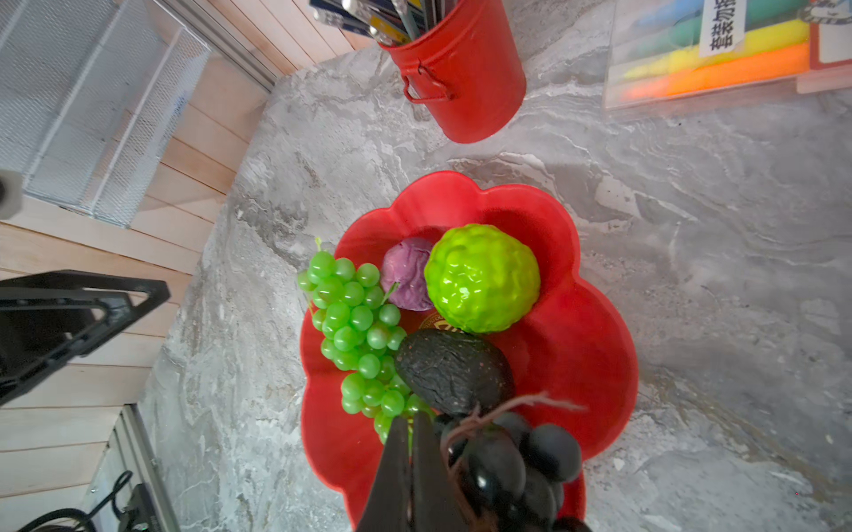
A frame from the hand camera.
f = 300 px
> Is the bumpy lime-green ball @ (483, 281) less than 5 cm wide from edge to edge? Format: JSON
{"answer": false}
> Looking from the bumpy lime-green ball @ (483, 281) in the image, is the red pencil cup @ (459, 65) up or down? Format: JSON
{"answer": "up"}
> Imagine sliding the red scalloped fruit bowl @ (569, 351) to where the red pencil cup @ (459, 65) is: how far left/right, up/down and forward/back does it go, by the camera's axes? Measure in cm. Roughly is fine. Positive means right and up and forward. Format: JSON
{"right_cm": -6, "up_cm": 19, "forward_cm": 5}
